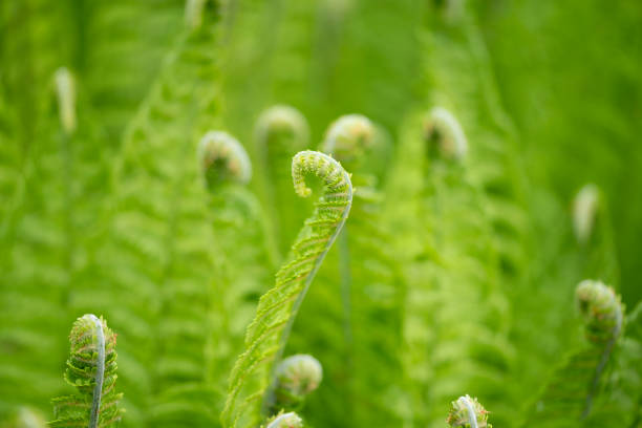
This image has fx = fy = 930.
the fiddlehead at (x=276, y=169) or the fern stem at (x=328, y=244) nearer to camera The fern stem, I think.
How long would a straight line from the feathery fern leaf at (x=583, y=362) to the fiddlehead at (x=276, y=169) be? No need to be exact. Straight line: 28 centimetres.
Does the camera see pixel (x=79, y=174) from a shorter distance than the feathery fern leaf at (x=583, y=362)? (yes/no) No
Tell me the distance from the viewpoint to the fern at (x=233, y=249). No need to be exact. It's roughly 66 centimetres from the lens.
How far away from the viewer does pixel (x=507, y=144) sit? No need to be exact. Somewhere near 77 centimetres.
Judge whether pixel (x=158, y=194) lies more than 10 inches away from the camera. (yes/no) Yes
